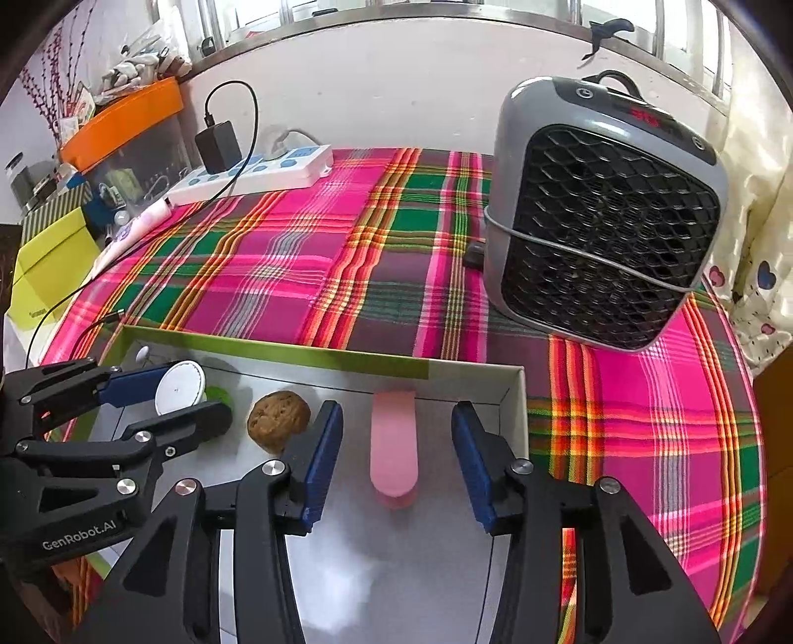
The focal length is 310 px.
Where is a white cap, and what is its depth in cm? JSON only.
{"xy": [180, 390], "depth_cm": 11.7}
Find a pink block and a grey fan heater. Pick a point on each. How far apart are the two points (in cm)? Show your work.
Pink block: at (395, 444), depth ≈ 10.8 cm
Grey fan heater: at (609, 197), depth ≈ 8.7 cm
Difference across the image ≈ 12.4 cm
Depth difference = 10.8 - 8.7 = 2.1 cm
Straight-line distance = sqrt(difference across the image^2 + depth difference^2) = sqrt(12.4^2 + 2.1^2) = 12.6 cm
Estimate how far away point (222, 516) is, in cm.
6.2
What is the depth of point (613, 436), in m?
0.120
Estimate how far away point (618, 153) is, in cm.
7.2
